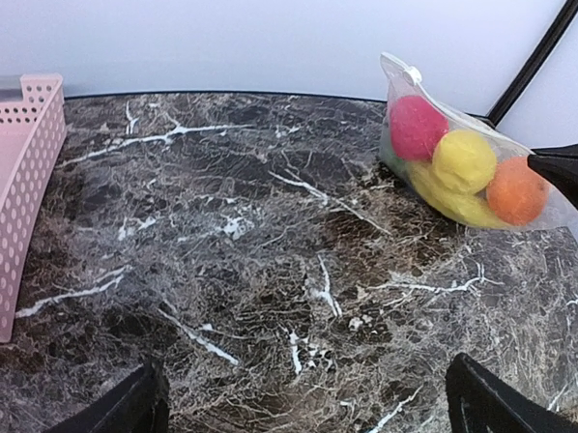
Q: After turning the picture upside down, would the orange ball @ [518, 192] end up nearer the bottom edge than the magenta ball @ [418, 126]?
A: no
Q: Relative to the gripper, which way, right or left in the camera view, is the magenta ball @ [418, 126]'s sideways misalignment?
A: right
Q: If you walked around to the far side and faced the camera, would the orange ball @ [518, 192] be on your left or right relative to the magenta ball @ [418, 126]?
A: left
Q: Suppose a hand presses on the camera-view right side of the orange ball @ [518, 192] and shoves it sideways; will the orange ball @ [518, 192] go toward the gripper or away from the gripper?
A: toward the gripper
